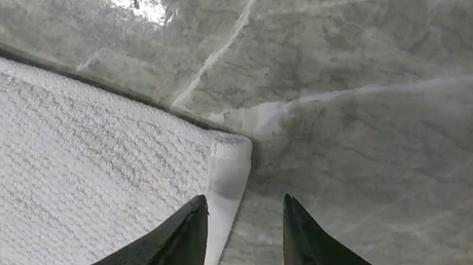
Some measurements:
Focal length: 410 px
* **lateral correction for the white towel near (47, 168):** left
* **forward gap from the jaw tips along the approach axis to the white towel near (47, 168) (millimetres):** 23
